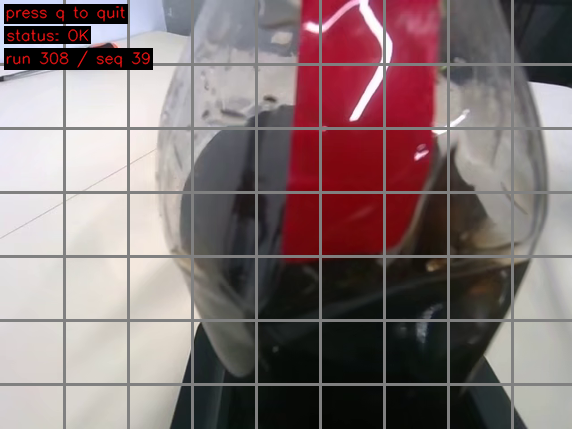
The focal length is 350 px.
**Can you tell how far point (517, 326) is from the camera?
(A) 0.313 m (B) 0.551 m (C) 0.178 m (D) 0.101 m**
C

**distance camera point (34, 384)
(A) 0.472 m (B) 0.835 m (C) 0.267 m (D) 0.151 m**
D

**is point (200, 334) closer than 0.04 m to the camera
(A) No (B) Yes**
A

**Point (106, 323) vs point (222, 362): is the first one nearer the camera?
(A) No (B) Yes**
A

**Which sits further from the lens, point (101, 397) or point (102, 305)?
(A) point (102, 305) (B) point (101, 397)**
A

